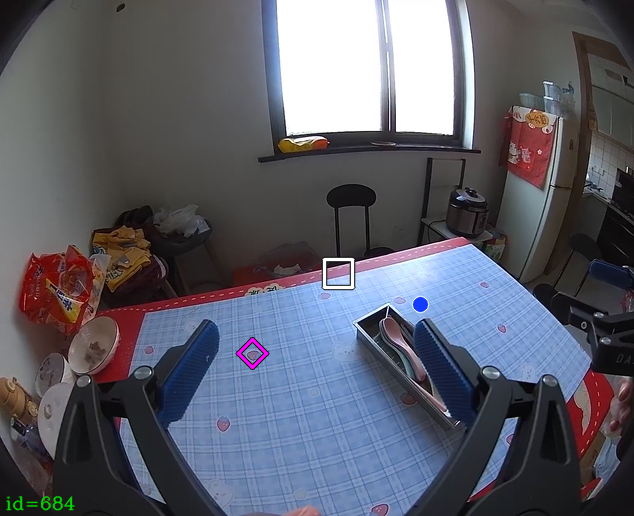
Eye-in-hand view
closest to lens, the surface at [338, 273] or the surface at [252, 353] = surface at [252, 353]
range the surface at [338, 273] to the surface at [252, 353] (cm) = 31.6
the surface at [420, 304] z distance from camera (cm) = 53.6
